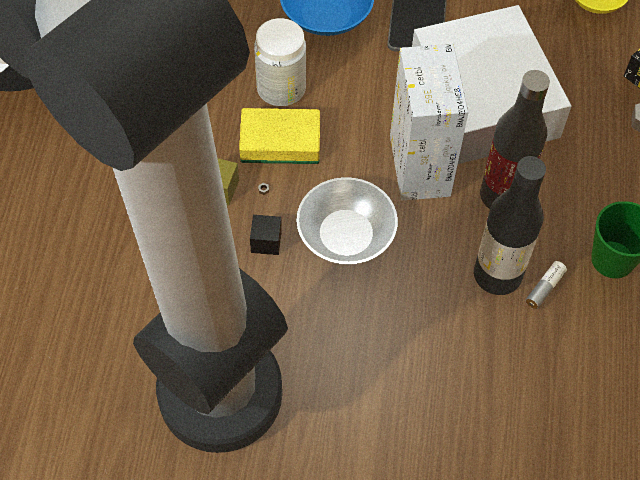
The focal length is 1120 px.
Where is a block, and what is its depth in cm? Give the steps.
Position in the image: (265, 234)
Edge pixels: (264, 253), (267, 216)
Apparent size = √((267 - 264)² + (253 - 216)²) = 37 px
Actual size ≈ 4.7 cm
Depth = focal length · actual size / apparent size = 1120 · 4.7 / 37 = 142.3 cm
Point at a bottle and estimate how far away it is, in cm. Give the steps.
Position in the image: (511, 231)
Edge pixels: (488, 217), (538, 233)
Apparent size = √((538 - 488)² + (233 - 217)²) = 52 px
Actual size ≈ 5.8 cm
Depth = focal length · actual size / apparent size = 1120 · 5.8 / 52 = 124.9 cm
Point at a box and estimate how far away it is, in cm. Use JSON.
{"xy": [427, 121], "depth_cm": 127.2}
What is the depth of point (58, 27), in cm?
75.3
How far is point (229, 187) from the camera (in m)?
1.384
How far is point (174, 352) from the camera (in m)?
1.079
